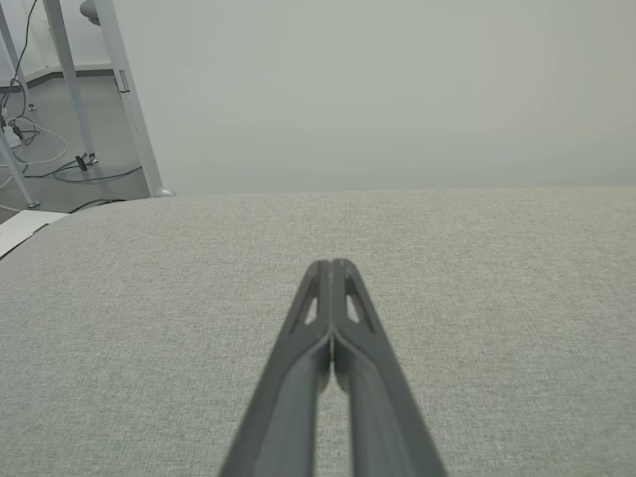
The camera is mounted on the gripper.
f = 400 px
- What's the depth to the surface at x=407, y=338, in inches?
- Approx. 10.5 in.
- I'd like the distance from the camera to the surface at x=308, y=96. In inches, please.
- Approx. 25.1 in.
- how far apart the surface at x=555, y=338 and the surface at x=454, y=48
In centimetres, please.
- Approx. 46.8 cm.
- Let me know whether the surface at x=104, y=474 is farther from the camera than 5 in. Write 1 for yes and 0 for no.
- 1
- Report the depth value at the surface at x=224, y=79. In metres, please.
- Approx. 0.636 m.
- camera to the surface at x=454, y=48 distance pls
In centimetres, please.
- Approx. 57.8 cm.
